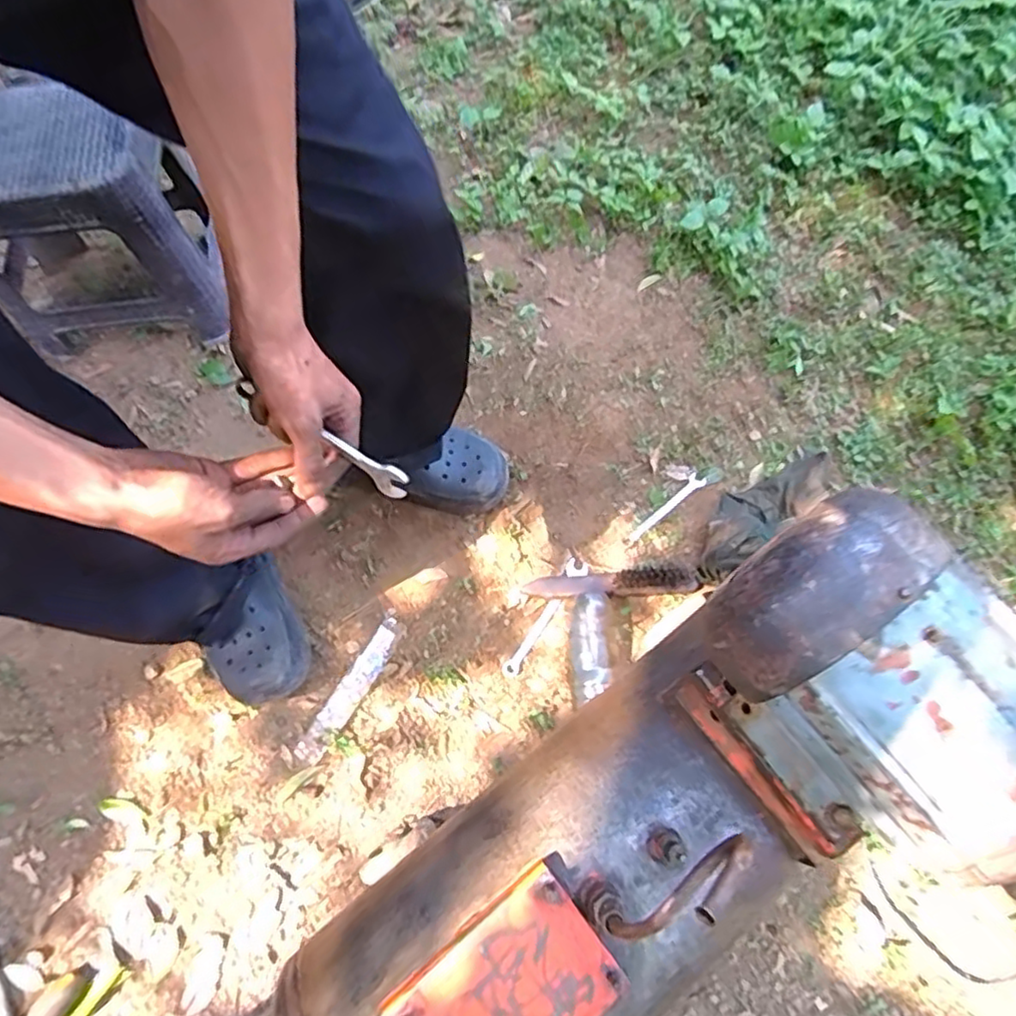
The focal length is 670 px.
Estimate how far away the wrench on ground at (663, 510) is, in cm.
96.1
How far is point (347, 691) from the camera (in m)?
0.884
